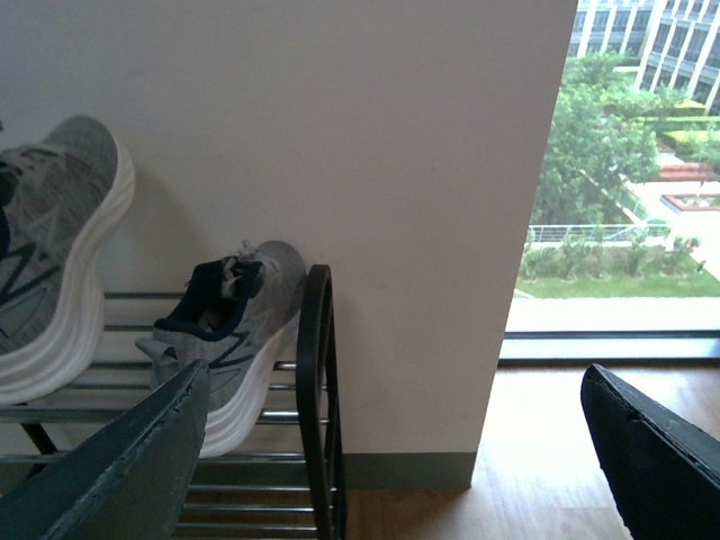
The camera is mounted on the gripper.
Along the optical axis, the spot at (575, 257) is offset behind the spot at (488, 234) by 20in.
Along the optical axis, the spot at (514, 430) is offset behind the spot at (642, 438) by 35in.
Comparing how far the spot at (54, 280) and the spot at (258, 62) are from the camera, the nearer is the spot at (54, 280).
The actual distance between the spot at (78, 282) and the spot at (642, 438) is close to 15in.
From the lens, the spot at (78, 282) is about 14in away.
